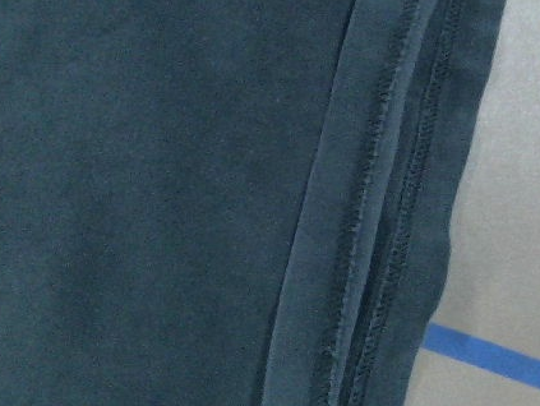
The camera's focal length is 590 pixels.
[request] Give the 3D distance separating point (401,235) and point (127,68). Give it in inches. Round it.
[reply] ~4 in
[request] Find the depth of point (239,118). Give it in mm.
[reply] Somewhere near 208 mm.
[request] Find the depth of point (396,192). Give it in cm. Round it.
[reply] About 20 cm.
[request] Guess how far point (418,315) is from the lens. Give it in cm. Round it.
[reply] It's about 20 cm away.
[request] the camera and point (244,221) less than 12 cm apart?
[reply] no
